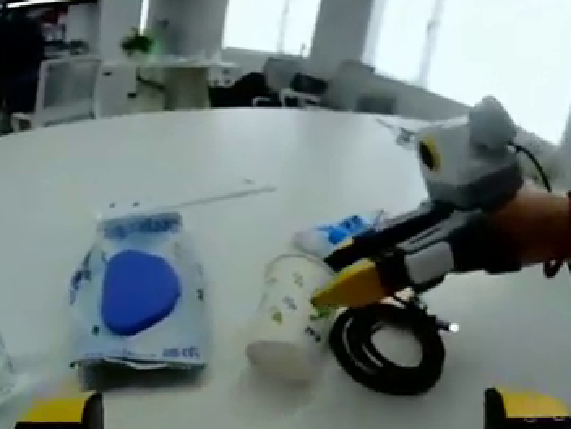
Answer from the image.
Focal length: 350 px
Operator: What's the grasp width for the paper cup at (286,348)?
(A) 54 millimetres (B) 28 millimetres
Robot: A
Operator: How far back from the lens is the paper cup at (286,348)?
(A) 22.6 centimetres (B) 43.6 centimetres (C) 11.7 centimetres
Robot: A
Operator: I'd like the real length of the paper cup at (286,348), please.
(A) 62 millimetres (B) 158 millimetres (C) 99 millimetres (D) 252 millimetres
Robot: C
